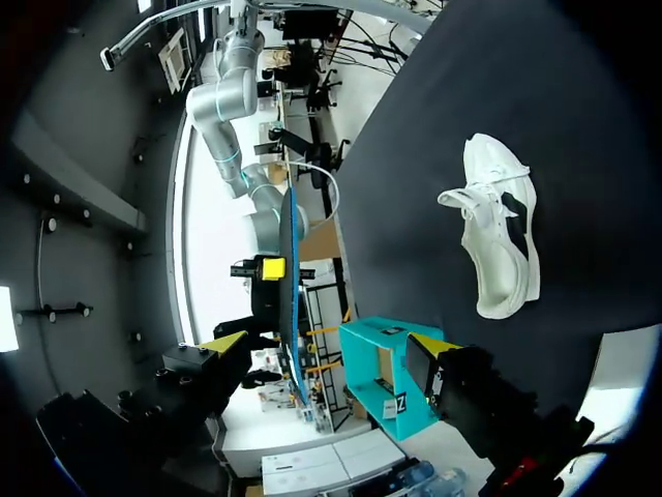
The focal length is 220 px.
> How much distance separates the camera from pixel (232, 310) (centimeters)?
298.2
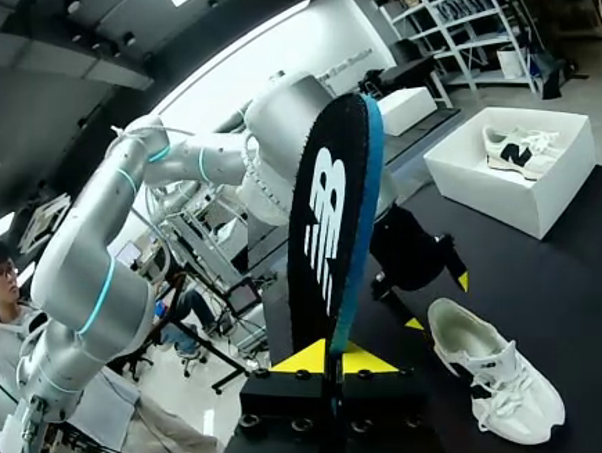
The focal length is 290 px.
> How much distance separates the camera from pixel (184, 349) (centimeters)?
239.0
